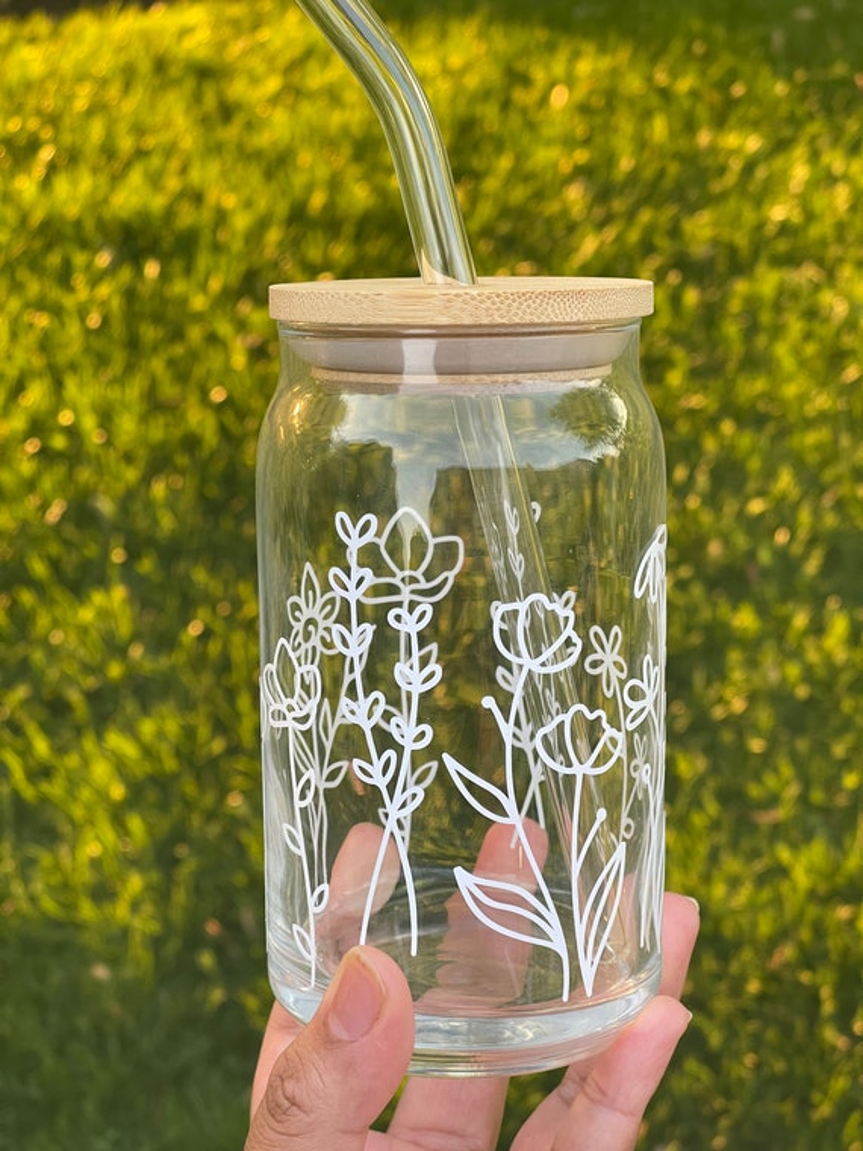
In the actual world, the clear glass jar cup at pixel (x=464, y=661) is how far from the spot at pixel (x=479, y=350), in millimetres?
65
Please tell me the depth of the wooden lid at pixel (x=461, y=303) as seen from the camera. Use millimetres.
392
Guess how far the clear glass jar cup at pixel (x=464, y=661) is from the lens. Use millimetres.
437
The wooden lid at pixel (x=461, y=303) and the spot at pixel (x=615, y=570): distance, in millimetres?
75
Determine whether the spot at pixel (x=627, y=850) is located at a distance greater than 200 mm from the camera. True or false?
true
